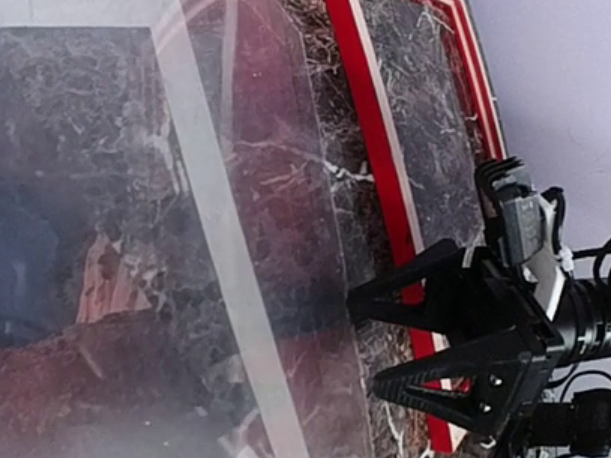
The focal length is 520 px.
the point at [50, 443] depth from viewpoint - 6.1 in.
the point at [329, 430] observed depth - 11.5 in.
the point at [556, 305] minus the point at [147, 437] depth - 3.1 in.
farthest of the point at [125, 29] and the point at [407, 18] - The point at [407, 18].
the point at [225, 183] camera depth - 9.9 in.
